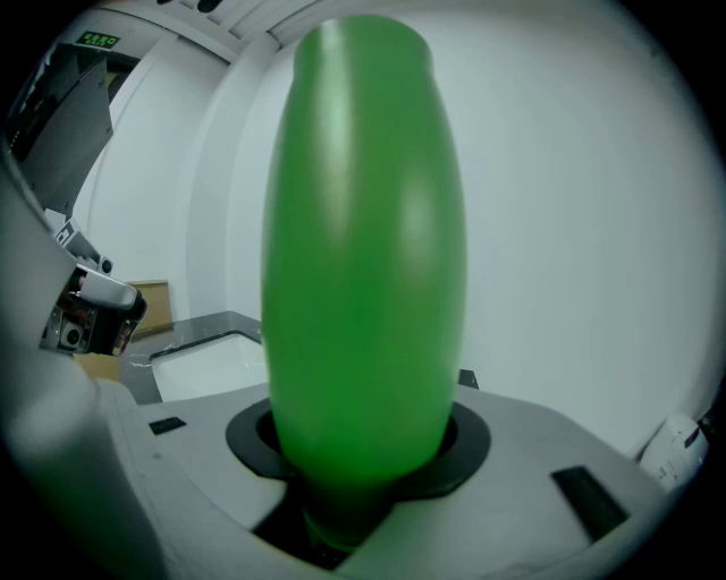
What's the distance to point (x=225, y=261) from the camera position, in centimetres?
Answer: 69.0
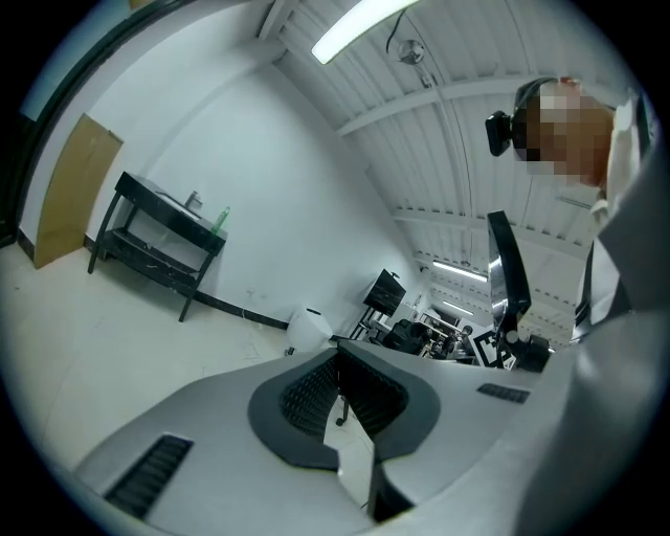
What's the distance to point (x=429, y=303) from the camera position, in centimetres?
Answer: 492.0
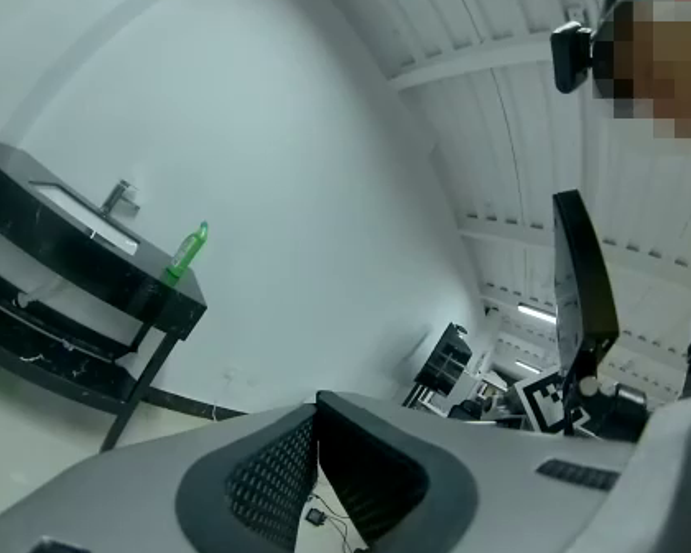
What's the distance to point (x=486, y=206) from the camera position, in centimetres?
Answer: 239.7
